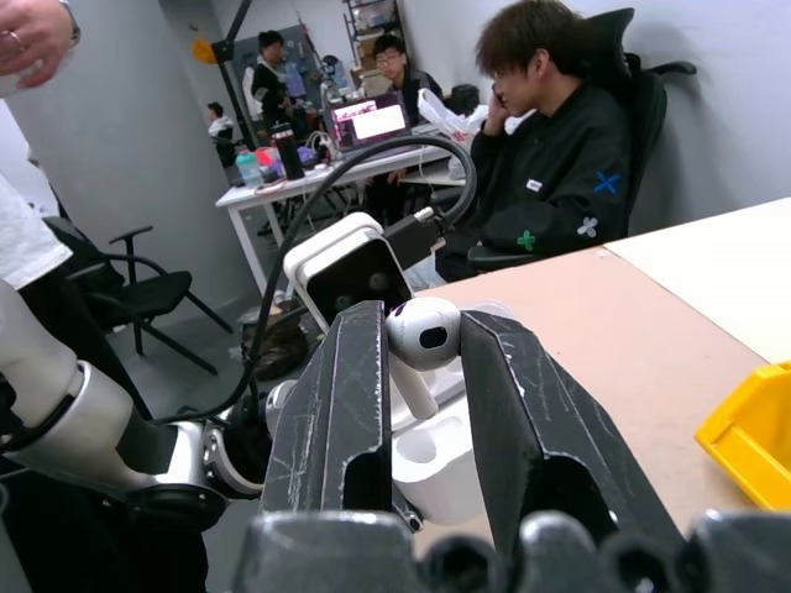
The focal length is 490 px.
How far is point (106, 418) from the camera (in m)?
0.30
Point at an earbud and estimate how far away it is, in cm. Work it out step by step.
Position in the image: (424, 328)
Edges: (423, 298), (423, 371)
Size in the image = 371 - 298 = 73 px
True size ~ 1.5 cm
Distance = focal length * true size / size in the image = 490 * 1.5 / 73 = 10.1 cm
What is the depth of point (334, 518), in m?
0.05
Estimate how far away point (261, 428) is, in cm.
31.6
